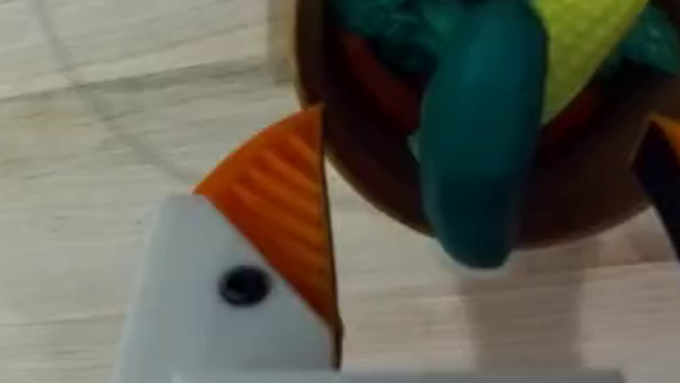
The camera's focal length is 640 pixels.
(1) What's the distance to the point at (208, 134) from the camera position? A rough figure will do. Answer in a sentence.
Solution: The distance from the camera to the point at (208, 134) is 32 centimetres.
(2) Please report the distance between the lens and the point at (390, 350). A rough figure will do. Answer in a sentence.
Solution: Relative to the camera, the point at (390, 350) sits at a depth of 34 centimetres.
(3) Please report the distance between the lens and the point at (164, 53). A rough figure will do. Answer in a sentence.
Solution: The point at (164, 53) sits 31 centimetres from the camera.
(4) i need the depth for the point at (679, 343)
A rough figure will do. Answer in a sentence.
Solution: The point at (679, 343) is at a depth of 32 centimetres.
